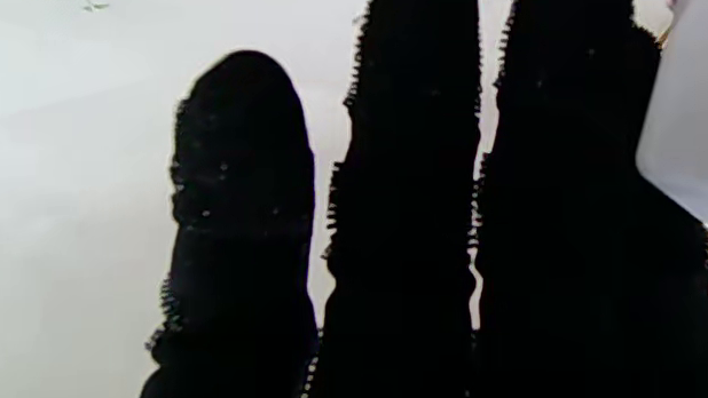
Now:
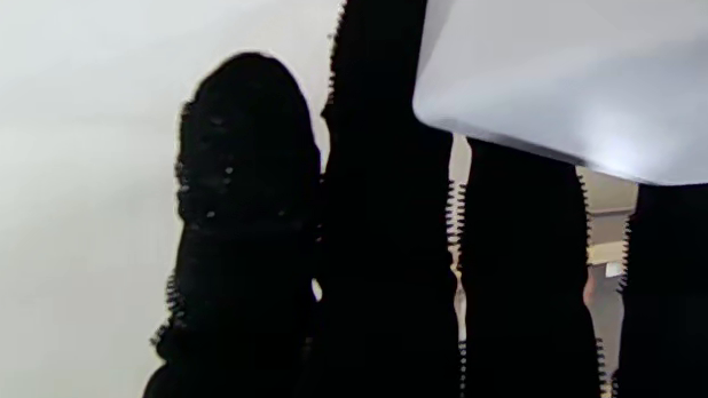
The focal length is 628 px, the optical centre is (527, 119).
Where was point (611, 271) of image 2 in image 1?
out of view
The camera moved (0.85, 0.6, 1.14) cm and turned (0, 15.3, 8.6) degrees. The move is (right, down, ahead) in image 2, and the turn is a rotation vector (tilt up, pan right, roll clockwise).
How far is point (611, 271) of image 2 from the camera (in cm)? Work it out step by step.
In image 1: out of view, so can't triangulate
Depth by eye ≈ 84.2 cm
